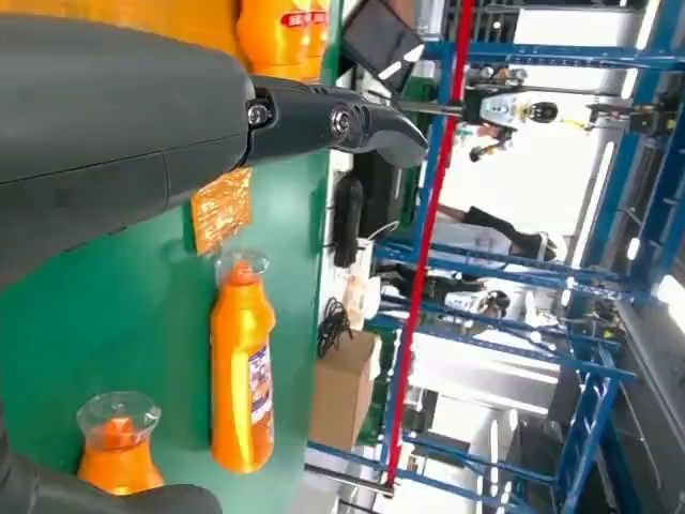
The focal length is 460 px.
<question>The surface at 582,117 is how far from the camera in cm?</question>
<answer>360.1</answer>
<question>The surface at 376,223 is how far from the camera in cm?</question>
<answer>104.4</answer>
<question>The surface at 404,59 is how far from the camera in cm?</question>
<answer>87.8</answer>
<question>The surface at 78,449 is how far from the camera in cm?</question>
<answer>35.0</answer>
